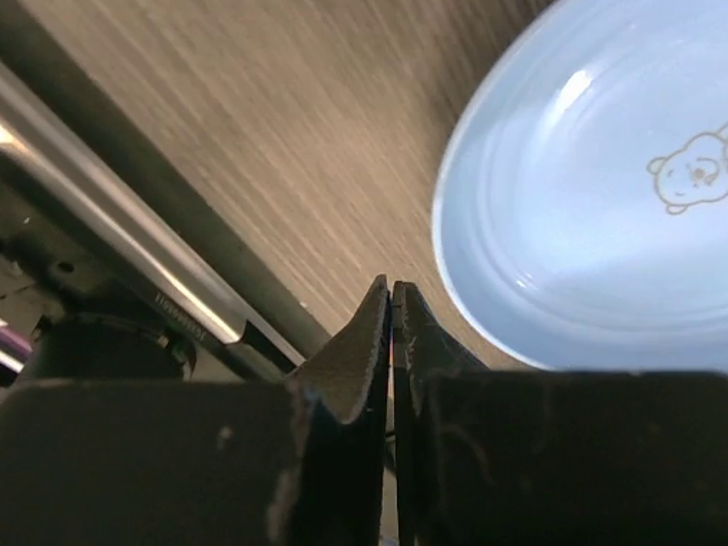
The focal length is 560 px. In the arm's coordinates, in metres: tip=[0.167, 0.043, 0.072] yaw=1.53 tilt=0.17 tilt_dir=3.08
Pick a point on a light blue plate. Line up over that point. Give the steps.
Light blue plate: at (651, 202)
Where the gripper would land: (396, 153)
Offset right in the picture ≈ 0.095 m
Offset up in the picture ≈ -0.018 m
Picture right, in the arm's axes = (cos(yaw), sin(yaw)) = (cos(1.53), sin(1.53)) = (0.041, 0.999)
Picture up, in the arm's axes = (-sin(yaw), cos(yaw)) = (-0.999, 0.041)
Move = offset right · picture right + offset up · picture up = 0.095 · (0.041, 0.999) + (-0.018) · (-0.999, 0.041) = (0.022, 0.094) m
Target = tip + move = (0.167, 0.043) + (0.022, 0.094) = (0.189, 0.137) m
Distance to move = √(0.022² + 0.094²) = 0.097 m
Lined up before the move (within 0.02 m)? 0.097 ≥ 0.02, so no
